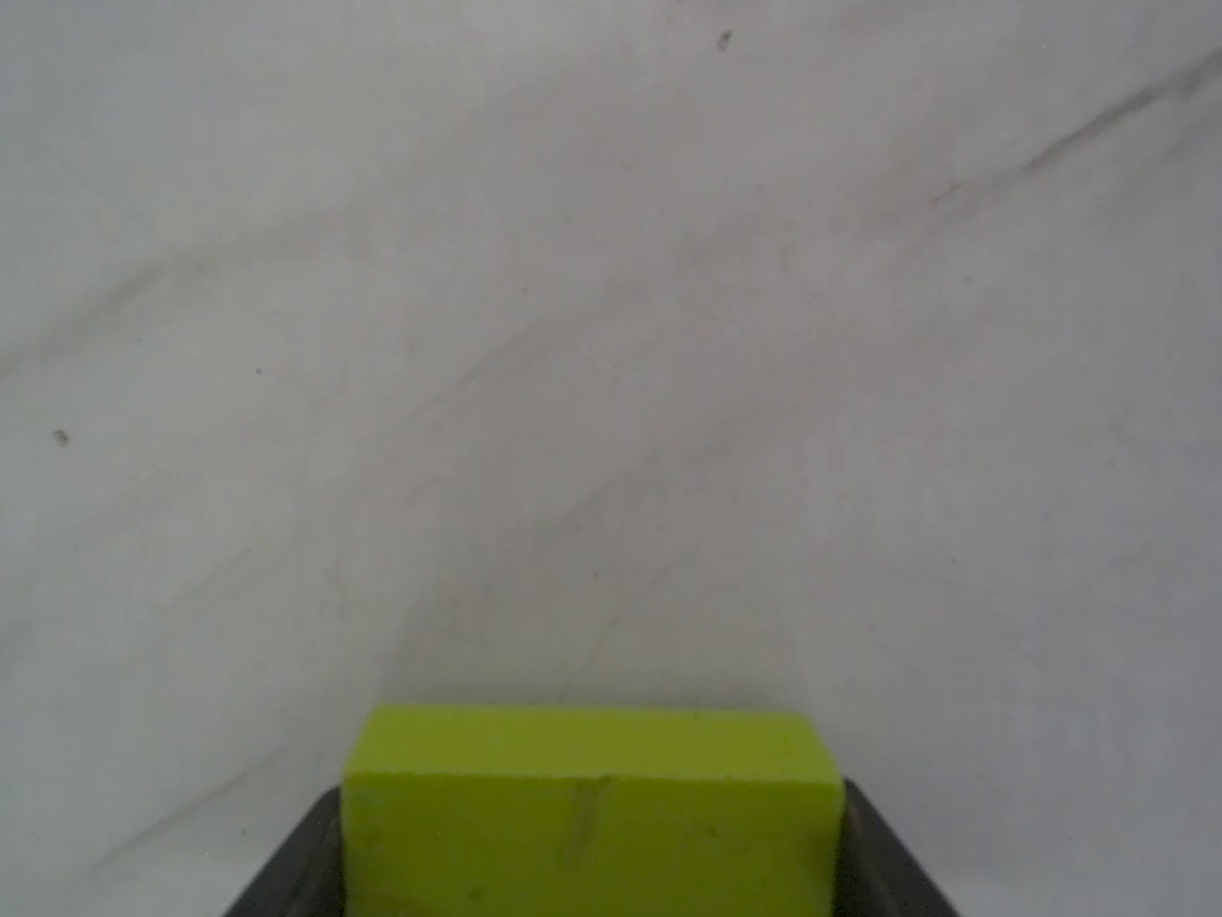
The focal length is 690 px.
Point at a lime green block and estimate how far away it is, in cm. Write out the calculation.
Location: (570, 849)
Edge pixels: (345, 849), (836, 856)
Size in pixels = sqrt((836 - 345)^2 + (856 - 849)^2) = 491 px
Physical size ≈ 5.7 cm
Distance from the camera = focal length * physical size / size in pixels = 690 * 5.7 / 491 = 8.0 cm
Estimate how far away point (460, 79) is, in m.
0.098
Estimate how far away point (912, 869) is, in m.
0.077
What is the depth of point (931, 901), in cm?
7.2
